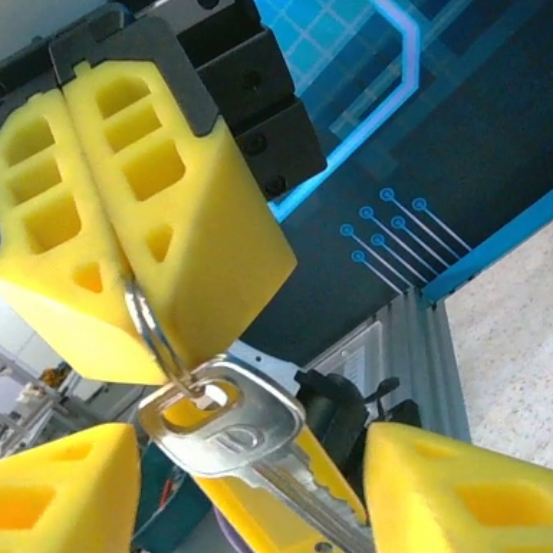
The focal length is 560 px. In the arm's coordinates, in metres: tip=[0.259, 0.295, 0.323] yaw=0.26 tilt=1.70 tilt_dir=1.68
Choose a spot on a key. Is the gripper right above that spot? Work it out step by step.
Key: pixel (242, 437)
Spot straight below the gripper: (250, 450)
Gap right in the picture ~ 0.005 m
Gap up in the picture ~ -0.008 m (measured in the arm's xy plane; from this camera angle, the point appears above the landing spot)
Picture right, in the arm's axes = (cos(yaw), sin(yaw)) = (cos(0.26), sin(0.26)) = (0.966, 0.257)
Picture up, in the arm's axes = (-sin(yaw), cos(yaw)) = (-0.257, 0.966)
Move = gap right * picture right + gap up * picture up = 0.005 * (0.966, 0.257) + (-0.008) * (-0.257, 0.966) = (0.007, -0.006) m
Goal = tip + move = (0.259, 0.295) + (0.007, -0.006) = (0.266, 0.289) m
Distance to move = sqrt(0.007**2 + (-0.006)**2) = 0.009 m
Lined up (within 0.02 m)? 0.009 < 0.02, so yes
